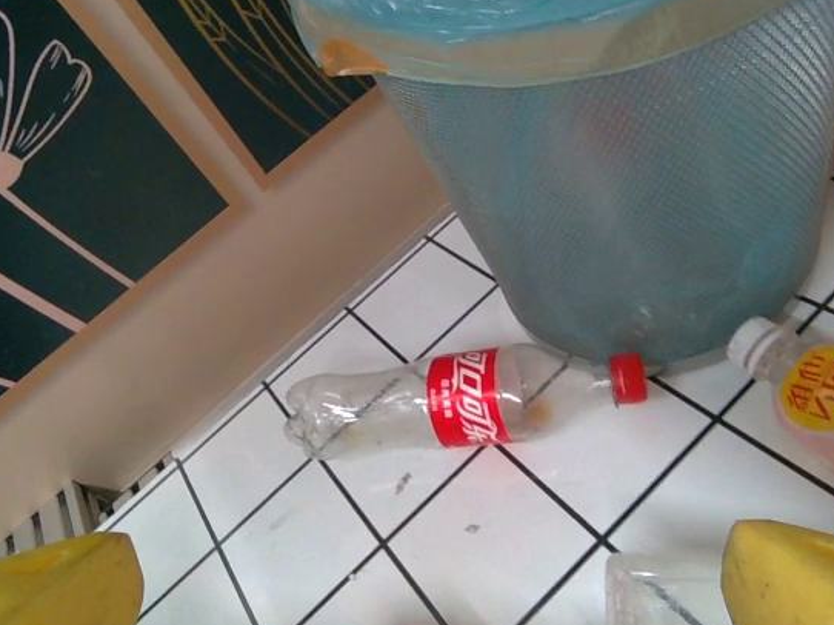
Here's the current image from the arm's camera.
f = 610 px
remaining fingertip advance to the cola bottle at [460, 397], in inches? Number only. 9.9
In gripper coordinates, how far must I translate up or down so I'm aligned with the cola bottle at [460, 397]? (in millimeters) down: 130
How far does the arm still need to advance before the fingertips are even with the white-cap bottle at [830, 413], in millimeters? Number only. 170
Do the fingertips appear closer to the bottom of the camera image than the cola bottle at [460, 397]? yes
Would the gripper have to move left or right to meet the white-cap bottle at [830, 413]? right
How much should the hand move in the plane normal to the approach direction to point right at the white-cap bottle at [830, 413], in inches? right: 7.6; down: 3.4
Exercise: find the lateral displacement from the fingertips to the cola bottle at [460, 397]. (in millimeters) right: 26
